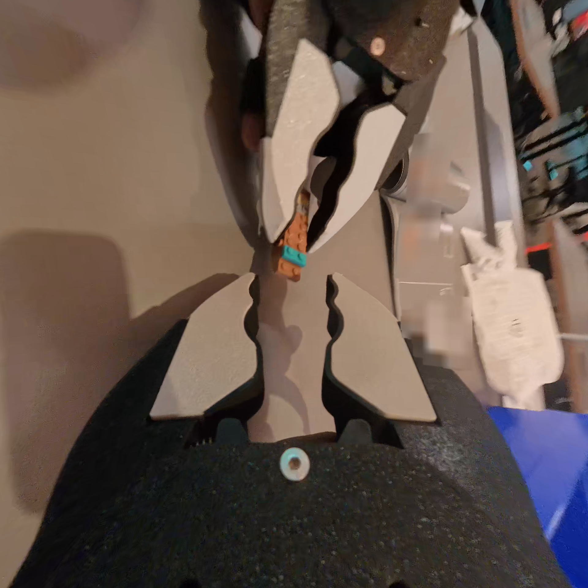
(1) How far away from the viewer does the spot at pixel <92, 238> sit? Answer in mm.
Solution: roughly 126 mm
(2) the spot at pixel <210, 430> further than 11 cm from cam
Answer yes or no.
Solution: no
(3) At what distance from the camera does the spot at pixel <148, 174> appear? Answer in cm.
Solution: roughly 14.4 cm
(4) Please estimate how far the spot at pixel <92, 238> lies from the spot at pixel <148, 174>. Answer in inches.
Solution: roughly 1.9 in
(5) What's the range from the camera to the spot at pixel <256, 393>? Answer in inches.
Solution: roughly 2.9 in
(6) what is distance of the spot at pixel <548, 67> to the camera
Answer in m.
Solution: roughly 1.939 m
